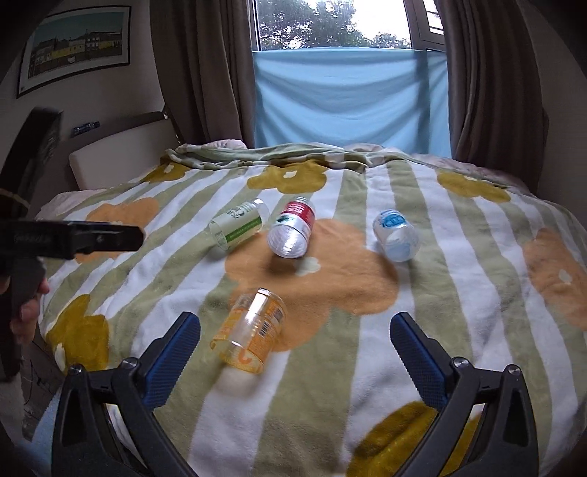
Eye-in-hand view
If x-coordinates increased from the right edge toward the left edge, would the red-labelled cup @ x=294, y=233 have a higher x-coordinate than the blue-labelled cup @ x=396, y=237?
yes
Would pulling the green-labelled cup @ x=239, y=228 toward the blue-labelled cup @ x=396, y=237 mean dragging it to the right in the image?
yes
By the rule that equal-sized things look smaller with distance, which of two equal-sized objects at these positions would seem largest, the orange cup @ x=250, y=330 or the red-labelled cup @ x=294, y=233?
the orange cup
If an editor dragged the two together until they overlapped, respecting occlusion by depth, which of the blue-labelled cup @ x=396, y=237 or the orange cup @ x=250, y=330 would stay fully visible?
the orange cup
